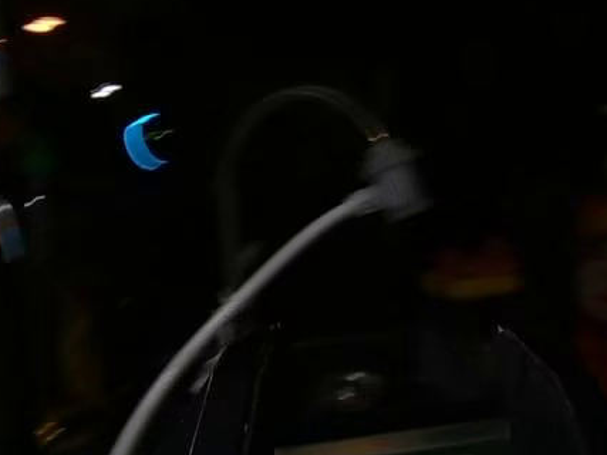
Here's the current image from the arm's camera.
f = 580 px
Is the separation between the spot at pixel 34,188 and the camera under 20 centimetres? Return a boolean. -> False
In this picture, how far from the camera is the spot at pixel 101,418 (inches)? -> About 20.4 inches
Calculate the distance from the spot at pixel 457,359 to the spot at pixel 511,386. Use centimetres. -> About 46.7 centimetres
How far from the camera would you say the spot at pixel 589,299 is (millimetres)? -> About 486 millimetres
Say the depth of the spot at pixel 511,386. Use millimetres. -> About 95 millimetres
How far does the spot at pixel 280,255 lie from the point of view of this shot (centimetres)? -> About 43.1 centimetres
